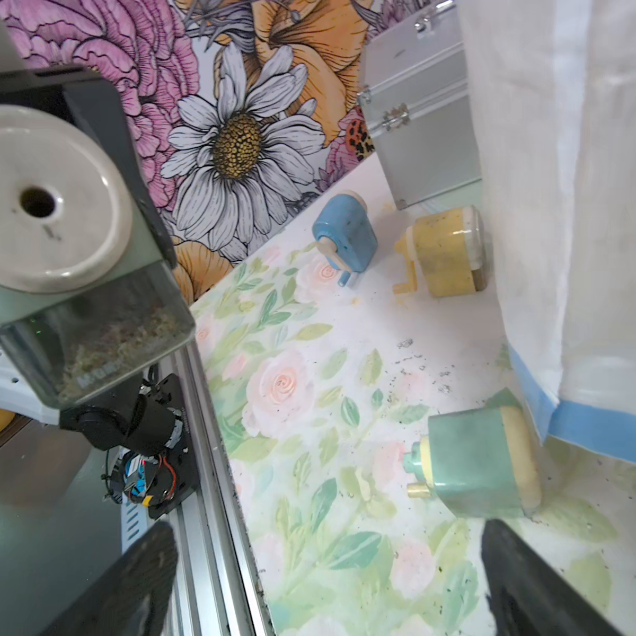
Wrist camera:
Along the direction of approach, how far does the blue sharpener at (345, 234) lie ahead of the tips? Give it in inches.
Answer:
15.2in ahead.
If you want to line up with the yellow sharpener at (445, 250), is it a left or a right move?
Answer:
Right, that's it.
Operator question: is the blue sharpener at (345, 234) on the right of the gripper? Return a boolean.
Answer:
True
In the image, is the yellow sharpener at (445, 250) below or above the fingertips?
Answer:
The yellow sharpener at (445, 250) appears above the fingertips in the image.
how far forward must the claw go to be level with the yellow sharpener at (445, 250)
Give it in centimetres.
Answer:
29.8cm along the approach axis.
